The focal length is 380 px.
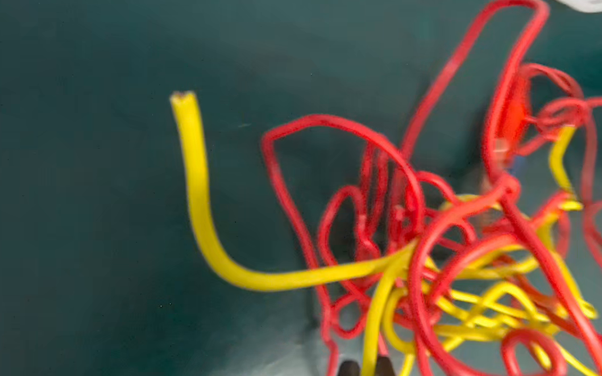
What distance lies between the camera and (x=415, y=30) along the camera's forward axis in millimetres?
152

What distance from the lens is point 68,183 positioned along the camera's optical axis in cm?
12.0

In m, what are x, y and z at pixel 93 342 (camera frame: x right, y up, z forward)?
(-0.057, -0.040, 0.121)

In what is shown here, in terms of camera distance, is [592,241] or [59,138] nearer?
[59,138]

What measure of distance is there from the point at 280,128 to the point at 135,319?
7.0 cm

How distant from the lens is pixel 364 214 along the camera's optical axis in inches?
5.51

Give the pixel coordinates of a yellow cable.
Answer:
[375,313]

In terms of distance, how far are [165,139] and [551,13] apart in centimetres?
18.5

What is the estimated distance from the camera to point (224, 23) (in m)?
0.132

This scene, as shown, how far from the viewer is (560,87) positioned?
0.566ft

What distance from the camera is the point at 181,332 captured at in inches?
4.98

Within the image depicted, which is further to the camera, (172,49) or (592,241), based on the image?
(592,241)

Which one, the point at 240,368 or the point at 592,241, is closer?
the point at 240,368

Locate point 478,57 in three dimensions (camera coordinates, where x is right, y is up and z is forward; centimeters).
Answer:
(8.0, 5.5, 15.9)

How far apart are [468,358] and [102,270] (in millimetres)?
137

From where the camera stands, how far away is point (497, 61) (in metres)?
0.163

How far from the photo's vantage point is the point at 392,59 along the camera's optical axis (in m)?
0.148
